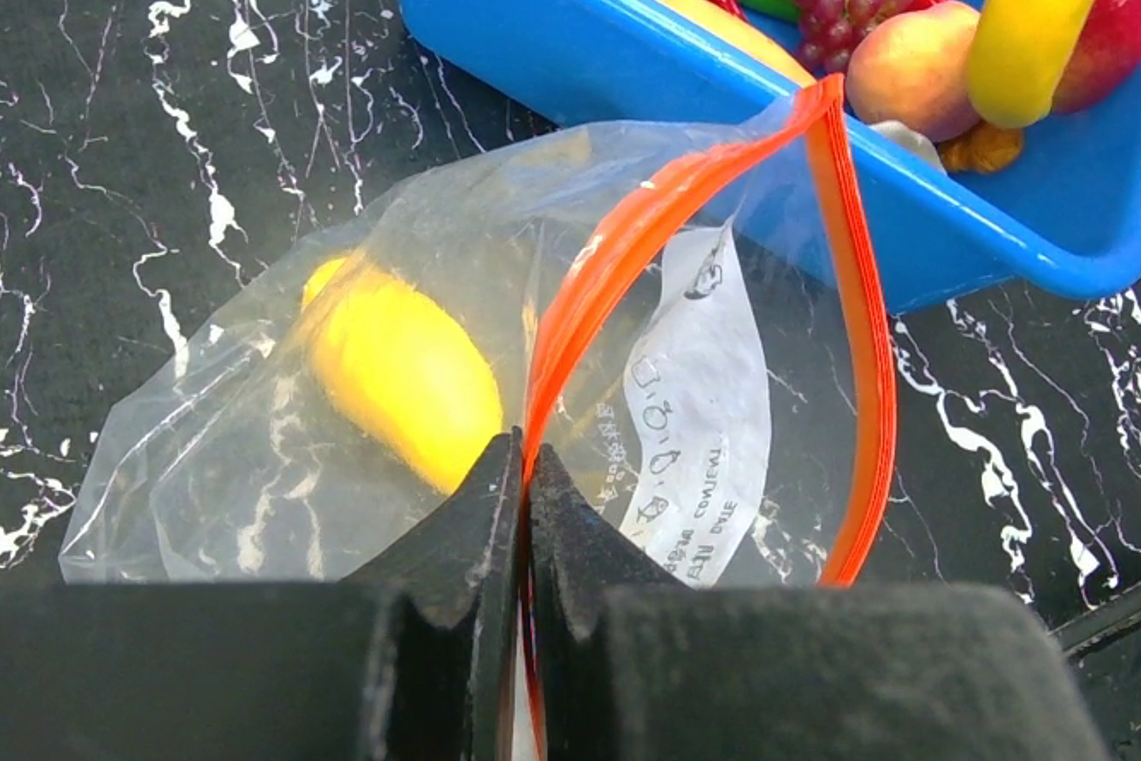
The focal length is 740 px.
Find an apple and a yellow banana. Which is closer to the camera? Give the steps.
Apple: at (1124, 26), depth ≈ 33.8 cm
Yellow banana: at (1008, 89), depth ≈ 30.1 cm
Compare the depths: 30.1 < 33.8
Closer to the camera: yellow banana
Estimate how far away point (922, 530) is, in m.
0.38
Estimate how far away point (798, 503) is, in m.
0.38
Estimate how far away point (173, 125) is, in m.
0.37
